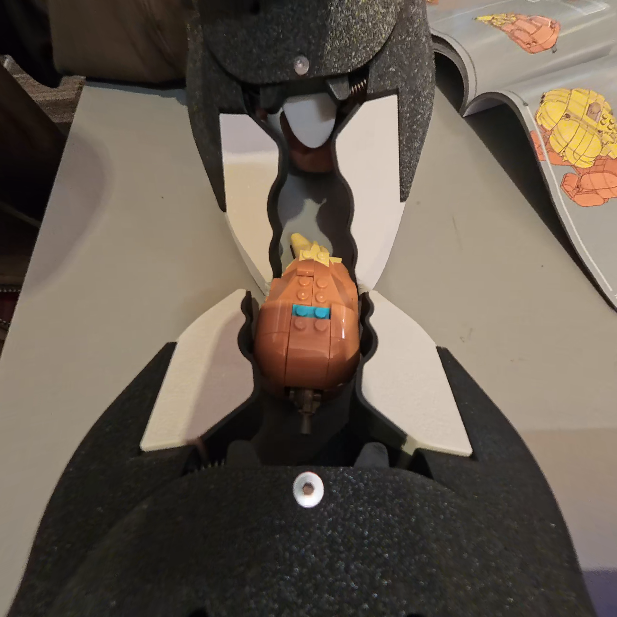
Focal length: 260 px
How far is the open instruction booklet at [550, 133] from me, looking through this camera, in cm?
17
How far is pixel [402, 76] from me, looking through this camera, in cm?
10
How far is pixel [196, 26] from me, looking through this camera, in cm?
10
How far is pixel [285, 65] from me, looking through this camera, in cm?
10
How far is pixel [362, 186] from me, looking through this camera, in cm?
12
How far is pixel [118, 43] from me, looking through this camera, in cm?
20
